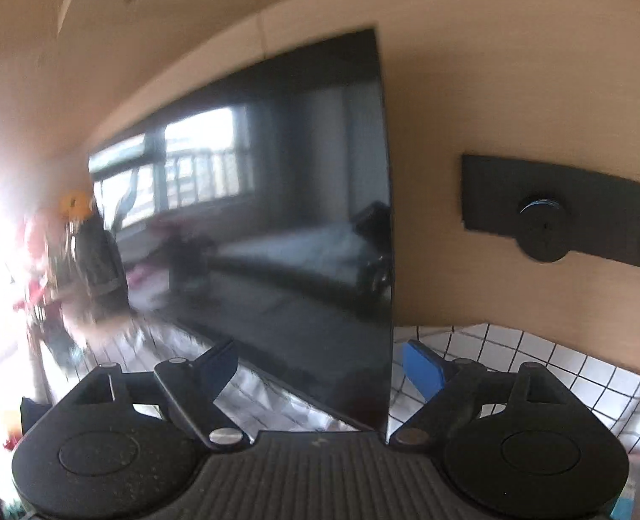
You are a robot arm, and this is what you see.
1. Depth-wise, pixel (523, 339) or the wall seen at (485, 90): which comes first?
wall seen at (485, 90)
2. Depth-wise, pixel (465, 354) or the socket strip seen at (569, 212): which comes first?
socket strip seen at (569, 212)
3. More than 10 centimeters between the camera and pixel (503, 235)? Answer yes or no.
Yes.
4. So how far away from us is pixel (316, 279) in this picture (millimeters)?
282
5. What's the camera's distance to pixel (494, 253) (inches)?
11.9
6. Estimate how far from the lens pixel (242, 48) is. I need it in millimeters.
366
